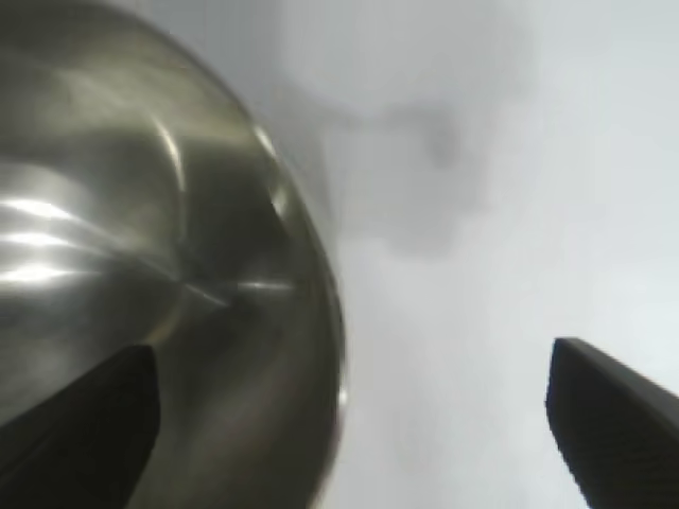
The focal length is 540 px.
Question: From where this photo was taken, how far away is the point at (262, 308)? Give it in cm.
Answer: Approximately 23.8 centimeters.

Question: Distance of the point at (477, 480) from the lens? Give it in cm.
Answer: Approximately 24.6 centimeters.

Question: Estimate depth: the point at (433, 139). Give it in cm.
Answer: Approximately 22.4 centimeters.

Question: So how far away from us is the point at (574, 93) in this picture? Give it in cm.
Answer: Approximately 20.9 centimeters.

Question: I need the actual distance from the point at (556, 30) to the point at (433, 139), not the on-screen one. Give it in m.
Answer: Approximately 0.060 meters.

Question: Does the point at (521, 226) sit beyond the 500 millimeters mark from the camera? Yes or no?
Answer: No.

